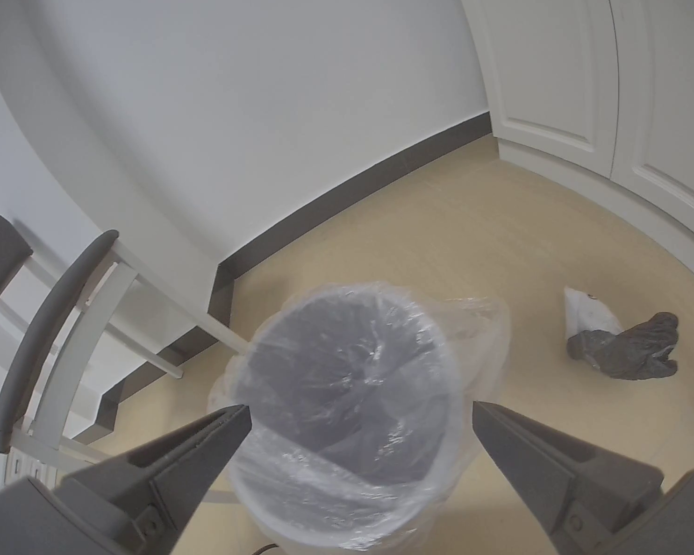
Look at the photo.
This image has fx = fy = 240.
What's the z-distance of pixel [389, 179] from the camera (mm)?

Around 861 millimetres

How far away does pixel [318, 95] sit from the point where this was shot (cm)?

Around 63.4 centimetres

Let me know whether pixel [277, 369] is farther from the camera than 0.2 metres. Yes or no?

Yes

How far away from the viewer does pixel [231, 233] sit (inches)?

Around 32.2 inches

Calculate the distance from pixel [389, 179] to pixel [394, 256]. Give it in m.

Around 0.400 metres

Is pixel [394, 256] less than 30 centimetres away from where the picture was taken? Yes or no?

No

